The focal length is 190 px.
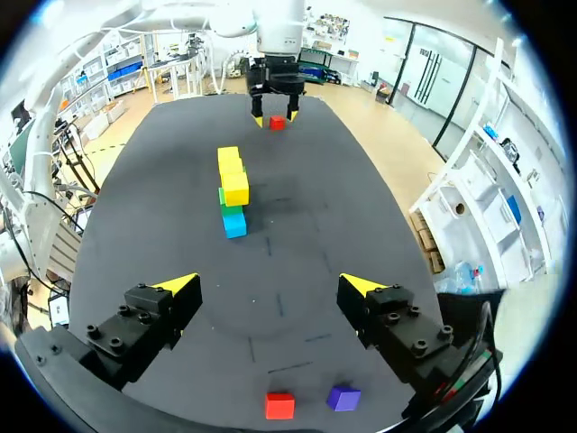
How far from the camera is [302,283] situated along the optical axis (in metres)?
0.252

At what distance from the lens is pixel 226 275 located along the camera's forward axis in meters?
0.248

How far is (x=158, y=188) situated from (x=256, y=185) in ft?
0.651

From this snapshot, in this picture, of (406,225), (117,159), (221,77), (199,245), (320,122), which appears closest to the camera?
(199,245)

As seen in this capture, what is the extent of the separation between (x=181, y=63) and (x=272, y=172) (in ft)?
6.202

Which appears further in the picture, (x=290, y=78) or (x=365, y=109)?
(x=365, y=109)

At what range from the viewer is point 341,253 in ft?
0.933

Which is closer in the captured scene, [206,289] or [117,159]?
[206,289]

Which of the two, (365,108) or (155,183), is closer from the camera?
(155,183)

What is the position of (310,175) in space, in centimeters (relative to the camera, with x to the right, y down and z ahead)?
(7.0, -7.1, 38.2)

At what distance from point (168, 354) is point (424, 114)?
13.012 feet

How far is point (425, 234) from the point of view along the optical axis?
3.796ft

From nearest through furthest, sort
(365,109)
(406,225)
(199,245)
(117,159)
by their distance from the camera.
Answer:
(199,245)
(406,225)
(117,159)
(365,109)

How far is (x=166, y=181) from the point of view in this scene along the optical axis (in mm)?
337

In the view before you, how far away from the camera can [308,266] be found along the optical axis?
26.8 cm

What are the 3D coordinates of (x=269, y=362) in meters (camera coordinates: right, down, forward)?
(-0.009, 0.190, 0.182)

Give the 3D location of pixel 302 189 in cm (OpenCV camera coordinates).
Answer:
(4.9, -3.9, 35.6)

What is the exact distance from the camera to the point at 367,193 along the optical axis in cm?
37.0

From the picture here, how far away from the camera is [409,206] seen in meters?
1.362

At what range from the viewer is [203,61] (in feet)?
8.021

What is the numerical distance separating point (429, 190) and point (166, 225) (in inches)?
62.63

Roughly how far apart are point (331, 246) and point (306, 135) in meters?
0.314

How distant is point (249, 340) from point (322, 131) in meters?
0.517
